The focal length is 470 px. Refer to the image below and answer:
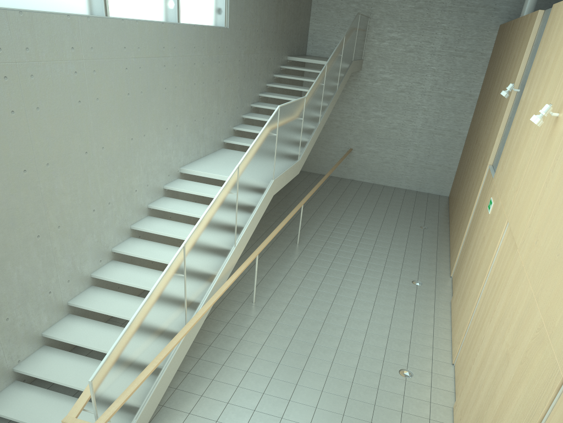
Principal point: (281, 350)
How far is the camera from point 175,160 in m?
7.23

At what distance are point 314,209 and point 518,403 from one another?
8.95 m

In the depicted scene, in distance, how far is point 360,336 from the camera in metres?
6.79

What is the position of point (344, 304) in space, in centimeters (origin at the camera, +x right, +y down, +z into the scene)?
(102, -75, 754)

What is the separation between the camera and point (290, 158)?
778 centimetres

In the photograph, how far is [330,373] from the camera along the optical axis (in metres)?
5.98

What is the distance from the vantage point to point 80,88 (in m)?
4.93

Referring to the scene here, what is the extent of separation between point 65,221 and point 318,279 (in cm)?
428

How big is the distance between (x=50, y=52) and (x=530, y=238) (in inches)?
188

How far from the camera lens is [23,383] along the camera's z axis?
501 centimetres

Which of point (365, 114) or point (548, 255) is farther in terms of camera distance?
point (365, 114)

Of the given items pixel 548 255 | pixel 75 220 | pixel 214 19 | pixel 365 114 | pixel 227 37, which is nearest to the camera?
pixel 548 255

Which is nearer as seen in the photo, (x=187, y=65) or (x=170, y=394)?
(x=170, y=394)

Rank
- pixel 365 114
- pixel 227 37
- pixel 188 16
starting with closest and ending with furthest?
pixel 188 16 → pixel 227 37 → pixel 365 114

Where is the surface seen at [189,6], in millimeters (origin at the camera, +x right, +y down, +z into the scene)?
(-1306, -4888, 6625)

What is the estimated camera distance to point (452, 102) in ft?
40.5

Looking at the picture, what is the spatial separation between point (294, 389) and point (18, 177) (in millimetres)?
3603

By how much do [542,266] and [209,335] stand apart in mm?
4153

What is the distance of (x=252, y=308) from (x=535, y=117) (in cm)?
425

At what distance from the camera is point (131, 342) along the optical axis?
4.13 m

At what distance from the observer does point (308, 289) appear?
25.8 ft

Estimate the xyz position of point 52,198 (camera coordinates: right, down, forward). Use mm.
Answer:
(-2411, -1614, 4919)

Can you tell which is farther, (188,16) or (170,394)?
(188,16)
